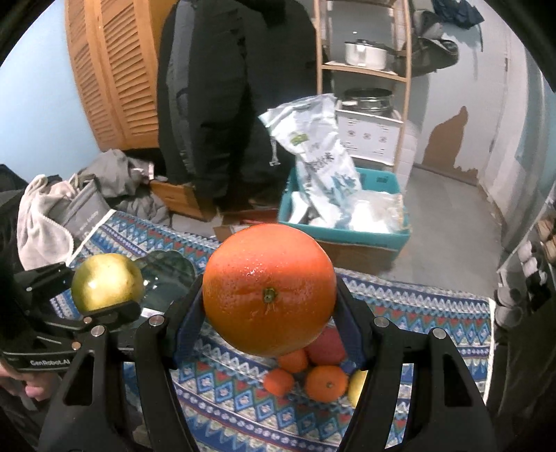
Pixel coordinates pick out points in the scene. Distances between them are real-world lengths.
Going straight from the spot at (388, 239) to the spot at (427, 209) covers 31.9 in.
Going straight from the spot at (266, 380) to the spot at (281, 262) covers 10.8 in.
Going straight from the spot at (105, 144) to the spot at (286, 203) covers 44.2 in.
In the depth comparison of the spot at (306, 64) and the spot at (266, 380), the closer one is the spot at (266, 380).
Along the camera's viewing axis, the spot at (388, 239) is 18.7 in out.
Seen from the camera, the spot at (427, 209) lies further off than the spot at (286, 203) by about 15.4 in.
